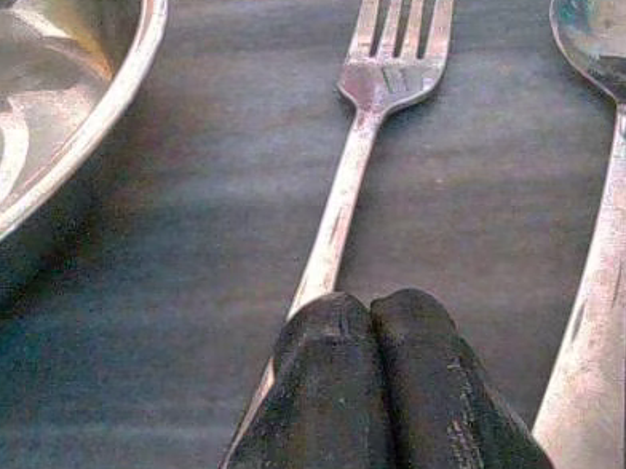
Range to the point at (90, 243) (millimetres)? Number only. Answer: 130
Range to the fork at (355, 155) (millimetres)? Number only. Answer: 132
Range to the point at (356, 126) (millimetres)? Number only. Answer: 138
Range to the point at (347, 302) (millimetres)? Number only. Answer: 97
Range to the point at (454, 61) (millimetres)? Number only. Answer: 149
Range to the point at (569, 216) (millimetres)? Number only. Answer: 118
